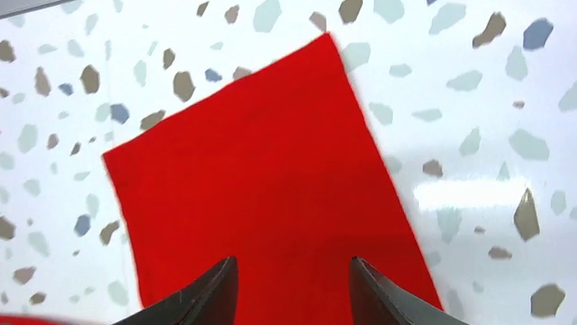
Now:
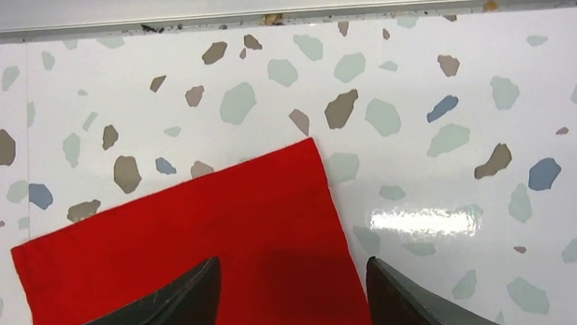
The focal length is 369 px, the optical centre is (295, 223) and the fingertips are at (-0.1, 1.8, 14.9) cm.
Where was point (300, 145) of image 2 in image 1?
[319, 41]
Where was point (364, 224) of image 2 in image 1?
[379, 100]
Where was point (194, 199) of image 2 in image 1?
[237, 98]
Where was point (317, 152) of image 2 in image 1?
[334, 44]
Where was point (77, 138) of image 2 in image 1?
[143, 63]
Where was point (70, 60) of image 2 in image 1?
[134, 1]
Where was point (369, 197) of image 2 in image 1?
[381, 76]
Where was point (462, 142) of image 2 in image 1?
[459, 17]
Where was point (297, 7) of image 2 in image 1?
out of view
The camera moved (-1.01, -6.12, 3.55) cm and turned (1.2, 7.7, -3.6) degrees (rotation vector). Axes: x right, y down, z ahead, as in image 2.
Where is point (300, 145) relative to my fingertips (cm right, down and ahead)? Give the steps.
Same point in image 1: (319, 41)
Lens distortion: small
Without the rotation = (319, 41) rotated by (-1.2, -7.7, 3.6) degrees = (280, 51)
Parallax in y = 51 - 145 = -94 px
Pixels from centre = 51 - 223 = -172 px
Depth = (focal length * move down - pixels from centre * move ahead) / parallax = (369 * (-6.12) - (-172) * 3.55) / (-94) = (-2258.28 - (-610.6)) / (-94) = -1647.68 / (-94) = 17.5 cm
Right of the camera = (x - centre x) * depth / focal length = (300 - 295) * 17.5 / 369 = 0.2 cm
Down from the camera = (y - centre y) * depth / focal length = (145 - 223) * 17.5 / 369 = -3.7 cm
From the fingertips = (right, down, depth) - fingertips = (0.2, -3.7, 17.5) - (-0.1, 1.8, 14.9) = (0.3, -5.5, 2.6) cm
Would the fingertips close on that exact spot? no
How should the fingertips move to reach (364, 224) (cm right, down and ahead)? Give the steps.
Same point in image 1: (379, 100)
Lens distortion: small
Without the rotation = (379, 100) rotated by (-1.2, -7.7, 3.6) degrees = (335, 115)
Parallax in y = 115 - 224 = -109 px
Pixels from centre = 115 - 223 = -108 px
Depth = (focal length * move down - pixels from centre * move ahead) / parallax = (369 * (-6.12) - (-108) * 3.55) / (-109) = (-2258.28 - (-383.4)) / (-109) = -1874.88 / (-109) = 17.2 cm
Right of the camera = (x - centre x) * depth / focal length = (364 - 295) * 17.2 / 369 = 3.2 cm
Down from the camera = (y - centre y) * depth / focal length = (224 - 223) * 17.2 / 369 = 0.0 cm
From the fingertips = (right, down, depth) - fingertips = (3.2, 0.0, 17.2) - (-0.1, 1.8, 14.9) = (3.3, -1.8, 2.3) cm
Would the fingertips close on that exact spot? no
